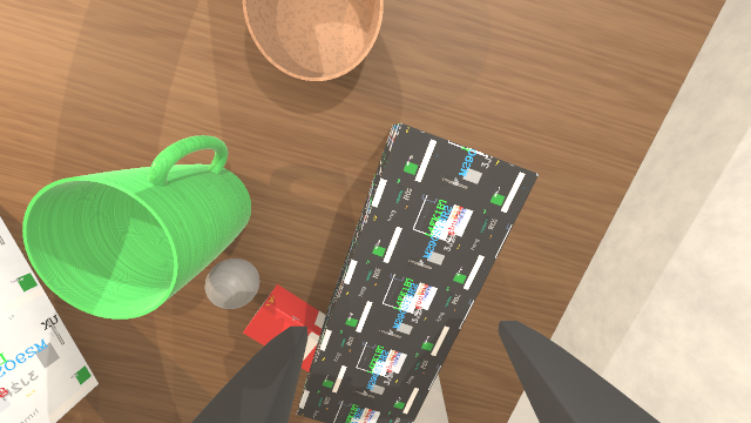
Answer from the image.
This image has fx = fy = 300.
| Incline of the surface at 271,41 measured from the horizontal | 74 degrees |
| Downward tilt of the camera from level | 74 degrees |
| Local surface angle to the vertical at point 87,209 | 2 degrees |
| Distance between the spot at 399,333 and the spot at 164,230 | 15.4 centimeters |
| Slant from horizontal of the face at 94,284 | 89 degrees |
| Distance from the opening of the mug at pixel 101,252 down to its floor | 12.0 centimeters |
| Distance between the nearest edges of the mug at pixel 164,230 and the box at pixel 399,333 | 9.8 centimeters |
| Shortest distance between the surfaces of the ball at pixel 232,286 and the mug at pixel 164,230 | 1.3 centimeters |
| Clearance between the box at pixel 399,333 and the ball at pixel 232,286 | 7.3 centimeters |
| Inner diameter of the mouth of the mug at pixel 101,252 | 8.9 centimeters |
